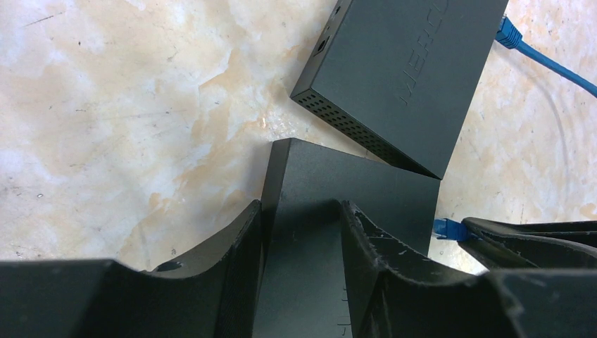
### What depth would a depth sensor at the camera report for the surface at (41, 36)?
12.0 cm

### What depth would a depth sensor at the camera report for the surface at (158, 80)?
13.8 cm

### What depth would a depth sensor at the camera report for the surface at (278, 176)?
14.2 cm

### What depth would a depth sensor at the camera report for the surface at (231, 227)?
10.6 cm

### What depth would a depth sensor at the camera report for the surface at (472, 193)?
23.0 cm

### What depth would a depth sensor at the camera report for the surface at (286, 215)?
13.7 cm

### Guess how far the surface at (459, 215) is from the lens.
22.4 cm

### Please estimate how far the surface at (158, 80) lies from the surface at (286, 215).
8.5 cm

